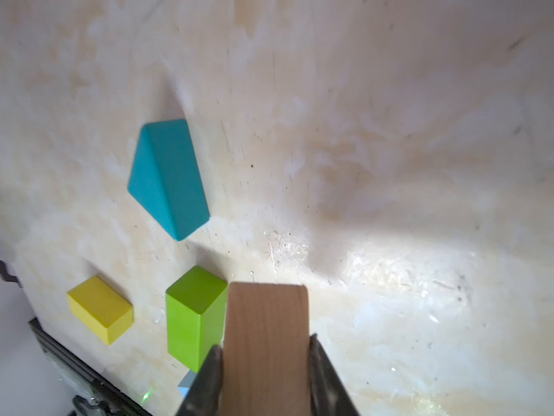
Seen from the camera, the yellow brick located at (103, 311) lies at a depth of 24.3 centimetres.
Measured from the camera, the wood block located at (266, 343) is 8.4 centimetres away.
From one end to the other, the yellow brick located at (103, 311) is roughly 6.5 centimetres.
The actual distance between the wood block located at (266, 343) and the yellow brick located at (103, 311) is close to 22.7 centimetres.
